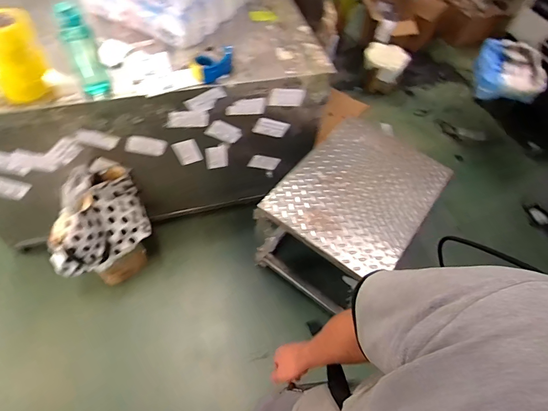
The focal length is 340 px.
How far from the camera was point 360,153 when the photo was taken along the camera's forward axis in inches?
57.90

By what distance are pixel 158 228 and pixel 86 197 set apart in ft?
1.537

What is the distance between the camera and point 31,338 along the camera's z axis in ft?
4.415

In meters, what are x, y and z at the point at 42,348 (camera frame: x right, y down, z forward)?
(-0.920, 0.566, 1.356)

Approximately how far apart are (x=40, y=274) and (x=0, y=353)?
325 millimetres

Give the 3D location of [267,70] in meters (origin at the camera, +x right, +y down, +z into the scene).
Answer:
(-0.022, -0.473, 1.198)

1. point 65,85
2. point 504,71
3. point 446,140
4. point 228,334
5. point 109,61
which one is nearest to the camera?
point 65,85

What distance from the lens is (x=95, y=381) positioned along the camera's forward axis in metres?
1.416

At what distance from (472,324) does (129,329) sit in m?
1.633

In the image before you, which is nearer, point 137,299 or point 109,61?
point 109,61

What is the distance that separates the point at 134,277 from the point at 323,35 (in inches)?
69.14

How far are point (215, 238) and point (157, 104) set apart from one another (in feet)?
2.683

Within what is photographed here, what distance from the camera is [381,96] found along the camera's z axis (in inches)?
104.06

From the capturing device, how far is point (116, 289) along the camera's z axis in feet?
5.250

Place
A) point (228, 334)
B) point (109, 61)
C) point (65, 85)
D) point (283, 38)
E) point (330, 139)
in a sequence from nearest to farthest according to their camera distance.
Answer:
point (65, 85) → point (109, 61) → point (283, 38) → point (330, 139) → point (228, 334)

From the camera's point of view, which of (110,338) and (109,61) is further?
(110,338)

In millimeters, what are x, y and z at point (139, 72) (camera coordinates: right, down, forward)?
(-442, -439, 1127)

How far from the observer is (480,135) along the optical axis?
7.446 feet

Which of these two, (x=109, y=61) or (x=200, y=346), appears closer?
(x=109, y=61)

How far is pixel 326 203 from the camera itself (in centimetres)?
129.9

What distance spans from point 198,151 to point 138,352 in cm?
94.2

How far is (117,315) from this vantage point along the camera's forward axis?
156.4 centimetres

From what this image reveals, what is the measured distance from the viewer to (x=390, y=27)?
7.735 ft
